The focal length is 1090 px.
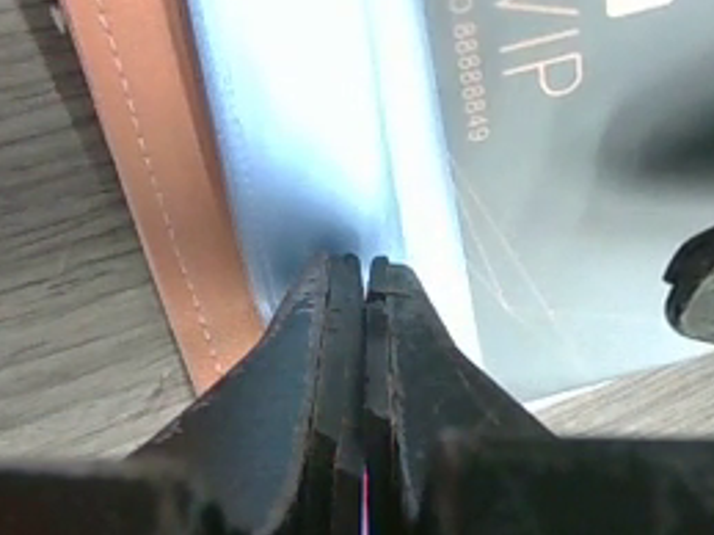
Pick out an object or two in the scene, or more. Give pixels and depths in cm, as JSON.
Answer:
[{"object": "card holder", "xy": [139, 108], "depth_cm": 12.6}]

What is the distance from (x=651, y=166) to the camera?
5.77 inches

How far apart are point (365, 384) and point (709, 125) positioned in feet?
0.227

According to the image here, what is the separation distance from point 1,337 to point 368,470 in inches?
2.67

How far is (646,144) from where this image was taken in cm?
14.4

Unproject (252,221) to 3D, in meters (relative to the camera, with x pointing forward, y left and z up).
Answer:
(0.138, 0.013, 0.006)

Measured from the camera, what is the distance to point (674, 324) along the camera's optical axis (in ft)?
0.449

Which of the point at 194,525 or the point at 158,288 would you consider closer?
the point at 194,525

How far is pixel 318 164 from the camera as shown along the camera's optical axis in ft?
0.447

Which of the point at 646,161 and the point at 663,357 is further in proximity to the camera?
the point at 663,357

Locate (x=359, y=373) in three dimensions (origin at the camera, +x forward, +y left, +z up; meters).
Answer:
(0.104, 0.000, -0.010)

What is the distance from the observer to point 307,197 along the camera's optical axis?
139 millimetres

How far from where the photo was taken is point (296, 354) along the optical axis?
108 mm

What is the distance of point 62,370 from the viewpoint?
14.3cm

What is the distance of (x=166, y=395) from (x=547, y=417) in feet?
0.263

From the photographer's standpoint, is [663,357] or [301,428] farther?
[663,357]

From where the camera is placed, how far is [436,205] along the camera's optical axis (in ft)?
0.479

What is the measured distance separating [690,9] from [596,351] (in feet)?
0.196
